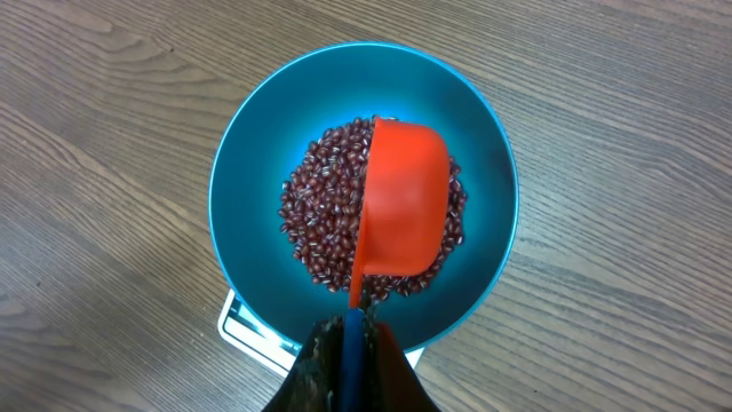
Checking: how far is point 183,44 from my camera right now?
34.5 cm.
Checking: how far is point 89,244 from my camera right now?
35.1 cm.
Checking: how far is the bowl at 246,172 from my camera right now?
23.5 cm.
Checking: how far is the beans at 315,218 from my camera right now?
25.4 cm.
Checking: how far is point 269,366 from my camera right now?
29.0 cm.
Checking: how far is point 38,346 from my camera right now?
35.5 cm.
